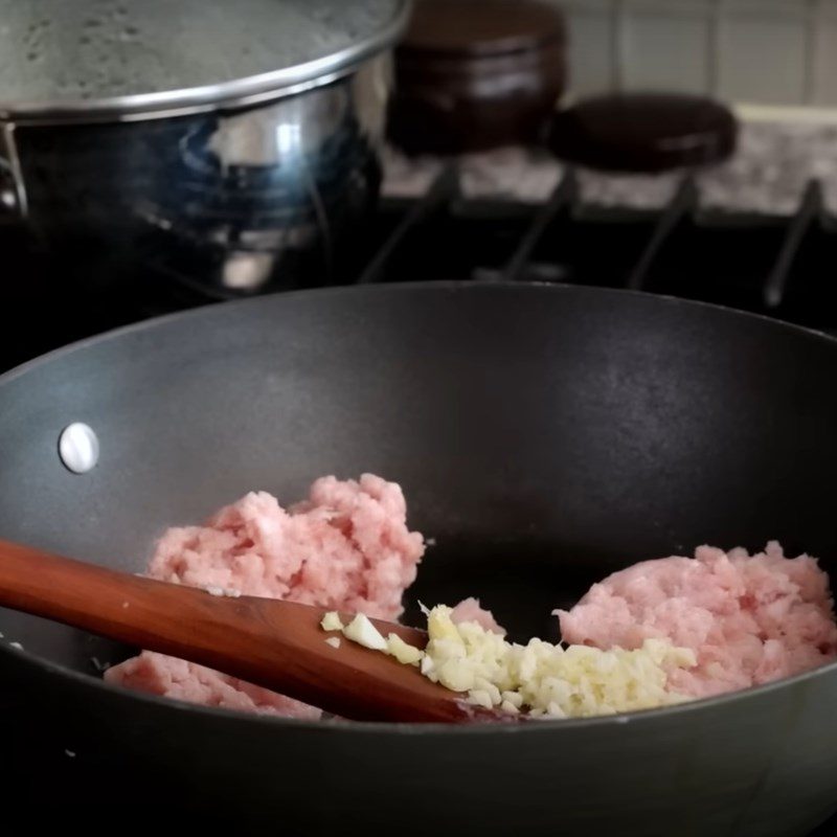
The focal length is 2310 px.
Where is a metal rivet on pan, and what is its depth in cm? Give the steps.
Position in the image: (78, 448)
Endpoints: (74, 423), (82, 473)
Size in pixels = sqrt((82 - 74)^2 + (473 - 423)^2) = 51 px
Actual size: about 1.4 cm
Depth = focal length * actual size / size in pixels = 2310 * 1.4 / 51 = 63.4 cm
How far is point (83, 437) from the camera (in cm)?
63.9
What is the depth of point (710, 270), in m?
0.75
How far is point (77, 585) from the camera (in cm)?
54.0
